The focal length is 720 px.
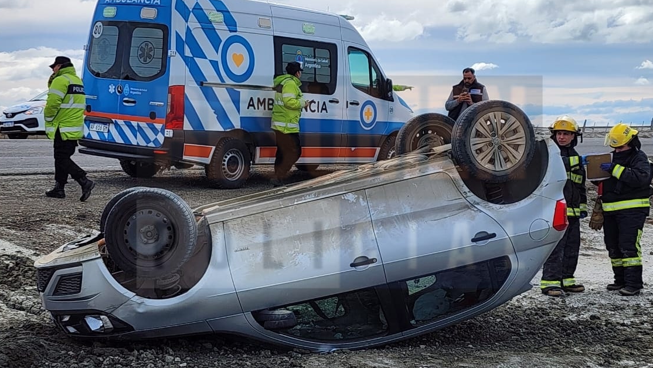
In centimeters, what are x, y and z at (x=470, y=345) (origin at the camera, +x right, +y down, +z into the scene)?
(103, 115, 512)

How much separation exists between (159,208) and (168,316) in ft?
2.17

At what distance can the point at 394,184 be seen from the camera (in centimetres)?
471

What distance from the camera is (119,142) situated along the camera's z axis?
1048 centimetres

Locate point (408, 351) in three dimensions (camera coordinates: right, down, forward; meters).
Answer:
(0.55, 1.13, 4.86)

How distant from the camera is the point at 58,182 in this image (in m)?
9.50

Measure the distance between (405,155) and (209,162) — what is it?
557 cm

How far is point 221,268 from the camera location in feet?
14.5

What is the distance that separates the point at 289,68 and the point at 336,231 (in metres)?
6.65

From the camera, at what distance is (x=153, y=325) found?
4.43 m

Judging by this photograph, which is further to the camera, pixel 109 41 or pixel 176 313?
pixel 109 41

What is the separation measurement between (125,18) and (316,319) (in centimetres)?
716

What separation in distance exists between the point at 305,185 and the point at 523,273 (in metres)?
1.64

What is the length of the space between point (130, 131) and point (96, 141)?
594 mm

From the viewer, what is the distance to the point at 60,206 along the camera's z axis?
9101mm

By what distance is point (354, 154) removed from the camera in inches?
489

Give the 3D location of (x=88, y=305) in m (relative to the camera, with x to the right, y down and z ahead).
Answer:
(-1.44, 0.73, 4.41)

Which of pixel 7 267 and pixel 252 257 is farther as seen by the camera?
pixel 7 267

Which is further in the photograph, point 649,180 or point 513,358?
point 649,180

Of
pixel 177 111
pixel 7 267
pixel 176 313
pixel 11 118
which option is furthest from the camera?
pixel 11 118

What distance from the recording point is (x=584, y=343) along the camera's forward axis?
17.3 ft

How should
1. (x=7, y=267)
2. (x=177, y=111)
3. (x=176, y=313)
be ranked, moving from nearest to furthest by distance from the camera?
(x=176, y=313)
(x=7, y=267)
(x=177, y=111)

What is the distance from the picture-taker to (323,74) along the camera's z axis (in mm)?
11904
